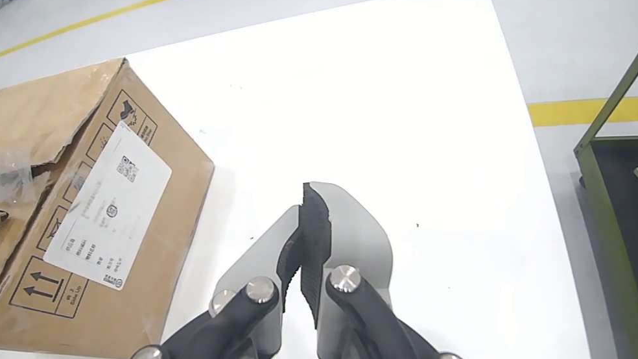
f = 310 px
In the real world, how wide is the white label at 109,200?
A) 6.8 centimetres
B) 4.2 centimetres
A
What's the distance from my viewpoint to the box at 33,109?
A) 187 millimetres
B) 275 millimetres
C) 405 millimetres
B
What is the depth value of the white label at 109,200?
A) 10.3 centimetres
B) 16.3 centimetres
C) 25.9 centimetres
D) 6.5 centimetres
C
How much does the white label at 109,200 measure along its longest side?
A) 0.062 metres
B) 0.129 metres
B
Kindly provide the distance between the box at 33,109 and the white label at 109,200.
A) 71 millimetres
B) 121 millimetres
B
